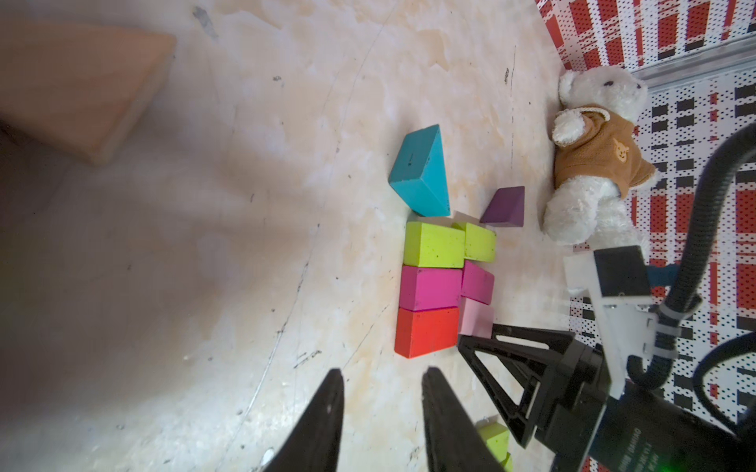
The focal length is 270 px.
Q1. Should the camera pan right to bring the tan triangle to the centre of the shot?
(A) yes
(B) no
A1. (B) no

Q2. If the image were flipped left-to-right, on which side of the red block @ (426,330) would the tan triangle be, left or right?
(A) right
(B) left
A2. (A) right

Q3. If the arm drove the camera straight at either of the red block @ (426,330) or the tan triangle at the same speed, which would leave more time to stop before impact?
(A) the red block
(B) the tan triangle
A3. (A) the red block

